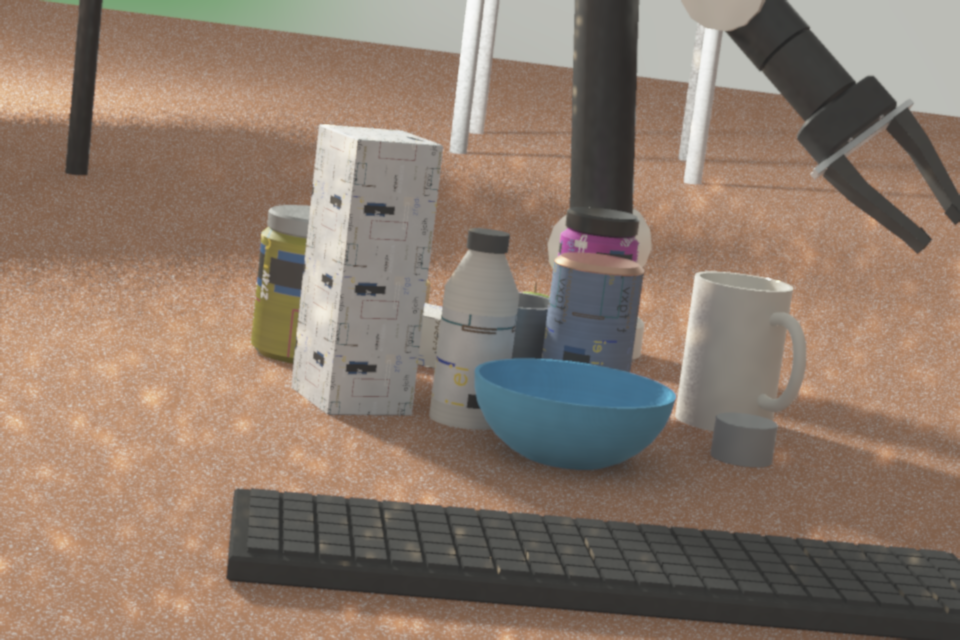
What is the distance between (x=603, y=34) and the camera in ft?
5.558

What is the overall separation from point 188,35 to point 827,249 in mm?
3028

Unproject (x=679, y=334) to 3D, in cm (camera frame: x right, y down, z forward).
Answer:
(18.8, 1.4, 190.5)

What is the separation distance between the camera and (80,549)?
1.070 m

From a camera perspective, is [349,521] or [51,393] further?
[51,393]

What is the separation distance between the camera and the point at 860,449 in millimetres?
1524

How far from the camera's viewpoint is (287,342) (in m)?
1.569

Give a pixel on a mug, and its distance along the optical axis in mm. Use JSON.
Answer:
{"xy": [738, 349], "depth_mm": 1510}

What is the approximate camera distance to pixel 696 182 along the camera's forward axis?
323.0 cm

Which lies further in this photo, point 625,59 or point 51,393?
point 625,59

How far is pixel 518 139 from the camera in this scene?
361.1cm

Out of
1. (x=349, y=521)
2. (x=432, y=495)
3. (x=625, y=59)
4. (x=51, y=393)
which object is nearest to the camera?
(x=349, y=521)

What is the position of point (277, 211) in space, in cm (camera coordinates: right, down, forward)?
(-15.8, -8.5, 157.7)

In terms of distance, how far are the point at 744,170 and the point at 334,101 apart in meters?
0.844

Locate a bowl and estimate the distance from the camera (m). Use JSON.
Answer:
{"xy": [571, 423], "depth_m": 1.317}

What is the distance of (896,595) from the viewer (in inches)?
43.68

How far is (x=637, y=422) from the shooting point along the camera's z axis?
4.361 feet

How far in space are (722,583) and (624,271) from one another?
0.405 metres

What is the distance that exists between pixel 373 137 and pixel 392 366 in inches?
6.42
